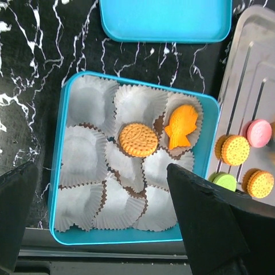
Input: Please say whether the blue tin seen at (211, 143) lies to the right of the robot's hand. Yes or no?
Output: Yes.
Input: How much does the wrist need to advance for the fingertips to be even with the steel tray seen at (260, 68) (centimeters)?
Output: Approximately 22.7 cm.
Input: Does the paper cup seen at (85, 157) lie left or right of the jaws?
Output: Left.
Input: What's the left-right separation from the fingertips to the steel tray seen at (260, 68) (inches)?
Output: 9.5 in right.
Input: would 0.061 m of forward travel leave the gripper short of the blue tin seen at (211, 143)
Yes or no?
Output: Yes.
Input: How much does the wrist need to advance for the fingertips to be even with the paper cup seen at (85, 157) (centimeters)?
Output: Approximately 7.3 cm.
